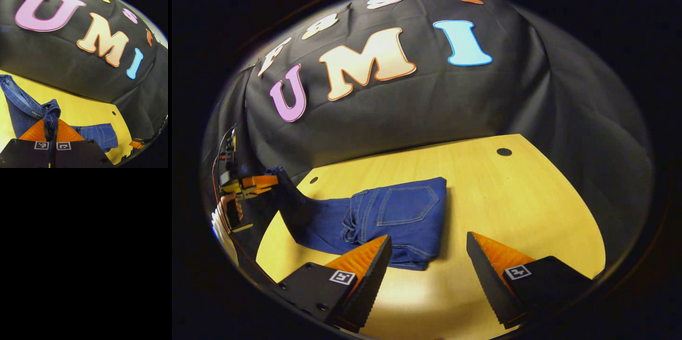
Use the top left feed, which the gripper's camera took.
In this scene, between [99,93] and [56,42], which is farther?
[99,93]

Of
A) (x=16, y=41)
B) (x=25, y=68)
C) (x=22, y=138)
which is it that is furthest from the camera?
(x=25, y=68)

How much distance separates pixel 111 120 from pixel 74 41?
66.7 centimetres

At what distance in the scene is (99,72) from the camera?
1.717 feet

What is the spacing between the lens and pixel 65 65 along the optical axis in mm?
438

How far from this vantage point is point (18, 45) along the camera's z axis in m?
0.286

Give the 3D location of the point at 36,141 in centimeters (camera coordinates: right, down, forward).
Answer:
(-3.8, 6.5, 5.4)

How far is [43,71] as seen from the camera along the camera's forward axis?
0.424 metres

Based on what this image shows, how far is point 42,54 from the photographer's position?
0.362 meters

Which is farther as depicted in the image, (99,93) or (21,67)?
(99,93)

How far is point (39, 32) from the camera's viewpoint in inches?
11.25

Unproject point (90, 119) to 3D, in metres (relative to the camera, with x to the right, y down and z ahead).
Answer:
(0.052, 0.241, 0.469)

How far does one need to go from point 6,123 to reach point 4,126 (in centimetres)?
1.8

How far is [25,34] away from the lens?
0.266 m

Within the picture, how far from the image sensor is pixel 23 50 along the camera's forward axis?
0.314 metres

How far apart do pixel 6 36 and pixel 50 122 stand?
0.493 meters

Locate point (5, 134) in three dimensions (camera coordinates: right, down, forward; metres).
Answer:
(-0.229, 0.198, 0.131)

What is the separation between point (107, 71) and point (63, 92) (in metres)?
0.331

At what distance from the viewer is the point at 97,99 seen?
69.8 centimetres

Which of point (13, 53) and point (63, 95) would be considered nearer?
point (13, 53)

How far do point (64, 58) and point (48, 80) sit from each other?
18.2 cm

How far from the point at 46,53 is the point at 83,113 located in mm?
437

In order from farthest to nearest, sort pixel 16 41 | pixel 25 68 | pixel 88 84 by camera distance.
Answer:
pixel 88 84, pixel 25 68, pixel 16 41
